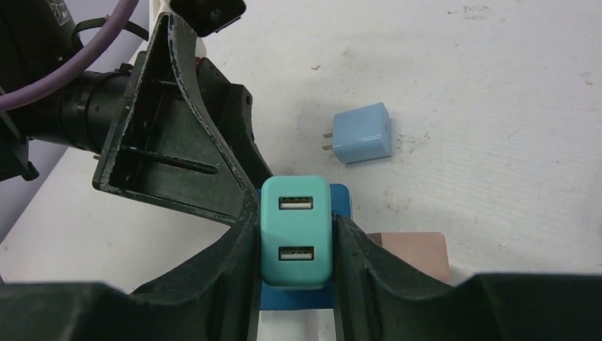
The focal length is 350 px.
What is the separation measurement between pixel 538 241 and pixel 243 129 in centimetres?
20.5

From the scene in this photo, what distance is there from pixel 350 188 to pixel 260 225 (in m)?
0.172

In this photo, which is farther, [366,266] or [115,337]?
[366,266]

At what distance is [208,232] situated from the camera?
347 millimetres

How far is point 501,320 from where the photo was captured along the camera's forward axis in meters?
0.031

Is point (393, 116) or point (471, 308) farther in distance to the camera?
point (393, 116)

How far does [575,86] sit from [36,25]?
344 mm

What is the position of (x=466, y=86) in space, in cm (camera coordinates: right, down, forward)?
(13.4, -6.8, 28.0)

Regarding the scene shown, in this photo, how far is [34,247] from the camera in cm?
51.3

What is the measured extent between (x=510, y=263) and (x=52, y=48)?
306mm

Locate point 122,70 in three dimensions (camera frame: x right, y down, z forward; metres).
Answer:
(-0.121, -0.068, 0.236)

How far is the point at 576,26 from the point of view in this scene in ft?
0.845

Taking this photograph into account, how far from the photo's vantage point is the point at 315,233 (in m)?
0.121

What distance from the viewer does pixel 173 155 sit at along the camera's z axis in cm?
18.3

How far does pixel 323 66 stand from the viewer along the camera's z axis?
37.8cm

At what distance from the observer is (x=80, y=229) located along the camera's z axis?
47.4 centimetres

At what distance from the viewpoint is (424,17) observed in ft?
1.110

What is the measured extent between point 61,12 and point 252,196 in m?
0.166

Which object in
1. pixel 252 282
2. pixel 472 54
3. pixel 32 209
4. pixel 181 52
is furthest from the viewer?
pixel 32 209

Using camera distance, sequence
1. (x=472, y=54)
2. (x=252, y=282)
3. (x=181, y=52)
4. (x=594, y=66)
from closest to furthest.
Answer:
(x=252, y=282)
(x=181, y=52)
(x=594, y=66)
(x=472, y=54)

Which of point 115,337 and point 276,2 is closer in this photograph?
point 115,337

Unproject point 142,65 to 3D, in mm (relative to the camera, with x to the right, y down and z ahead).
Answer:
(-83, -55, 183)

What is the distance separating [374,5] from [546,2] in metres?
0.164
